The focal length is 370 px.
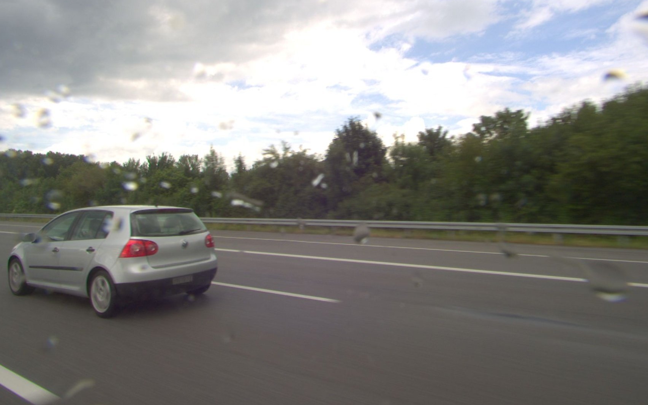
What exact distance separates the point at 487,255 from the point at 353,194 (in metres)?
20.2

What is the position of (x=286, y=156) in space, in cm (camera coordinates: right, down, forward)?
(-359, -420, 3536)

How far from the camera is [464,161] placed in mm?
25761

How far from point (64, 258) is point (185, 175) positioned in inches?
1864

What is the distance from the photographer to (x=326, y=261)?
994 cm

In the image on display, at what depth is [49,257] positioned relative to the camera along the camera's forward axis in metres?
5.56

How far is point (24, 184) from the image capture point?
77214mm

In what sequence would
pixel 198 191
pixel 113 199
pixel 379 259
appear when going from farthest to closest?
pixel 113 199 → pixel 198 191 → pixel 379 259

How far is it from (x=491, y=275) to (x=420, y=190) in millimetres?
21928

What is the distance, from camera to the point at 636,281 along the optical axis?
7.38 metres

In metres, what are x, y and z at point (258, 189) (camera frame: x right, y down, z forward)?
(-5.69, -1.07, 32.33)

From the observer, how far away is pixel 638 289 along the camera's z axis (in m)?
6.73

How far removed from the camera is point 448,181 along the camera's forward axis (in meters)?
25.8

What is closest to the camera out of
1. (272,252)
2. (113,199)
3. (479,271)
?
(479,271)

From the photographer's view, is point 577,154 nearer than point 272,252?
No

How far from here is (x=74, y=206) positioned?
2065 inches

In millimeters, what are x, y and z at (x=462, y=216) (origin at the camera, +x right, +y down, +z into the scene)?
(9098, 913, 24806)

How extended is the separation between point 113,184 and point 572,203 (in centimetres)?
4874

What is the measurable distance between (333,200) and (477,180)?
1084cm

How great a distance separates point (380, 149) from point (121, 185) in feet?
108

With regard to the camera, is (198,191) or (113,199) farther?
(113,199)

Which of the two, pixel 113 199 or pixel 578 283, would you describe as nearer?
pixel 578 283

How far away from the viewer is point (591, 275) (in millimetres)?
7991
